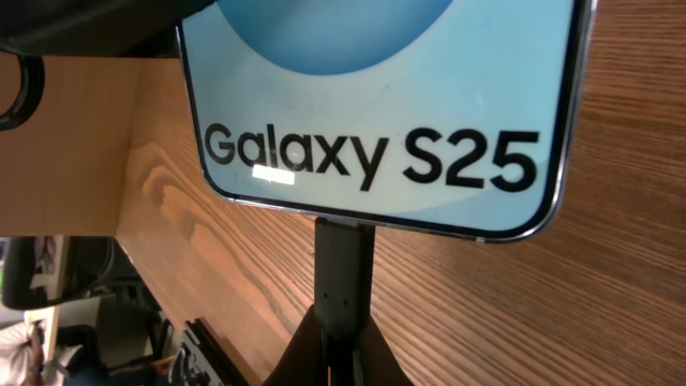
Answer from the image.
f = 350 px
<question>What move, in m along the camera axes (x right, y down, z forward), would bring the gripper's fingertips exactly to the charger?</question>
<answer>[0.001, -0.020, -0.021]</answer>
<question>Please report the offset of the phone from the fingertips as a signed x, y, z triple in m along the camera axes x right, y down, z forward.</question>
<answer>[0.006, -0.048, -0.039]</answer>
